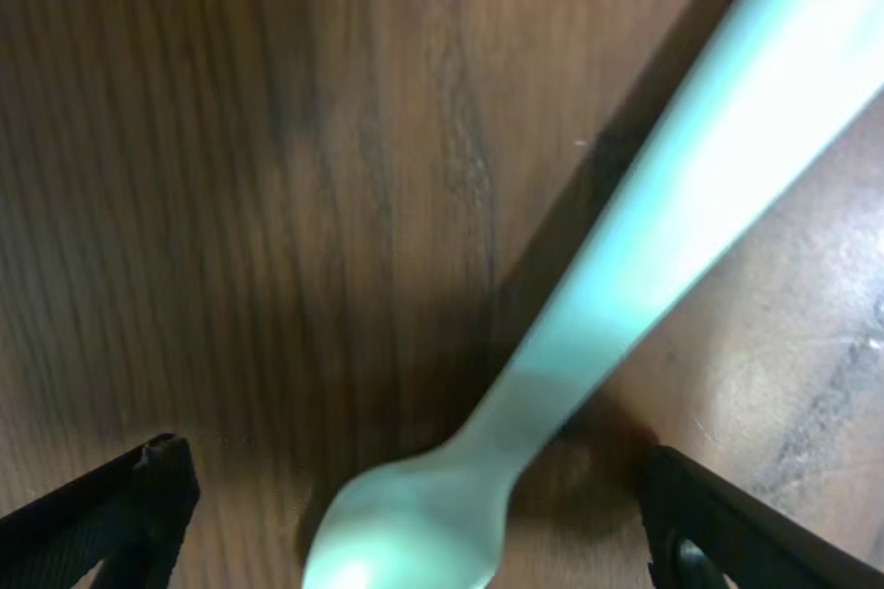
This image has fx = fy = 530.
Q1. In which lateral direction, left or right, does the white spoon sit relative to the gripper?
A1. Right

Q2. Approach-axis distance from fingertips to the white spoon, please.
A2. 0.5 cm

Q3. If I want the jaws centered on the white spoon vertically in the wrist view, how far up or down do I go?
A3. Up by 7.1 cm

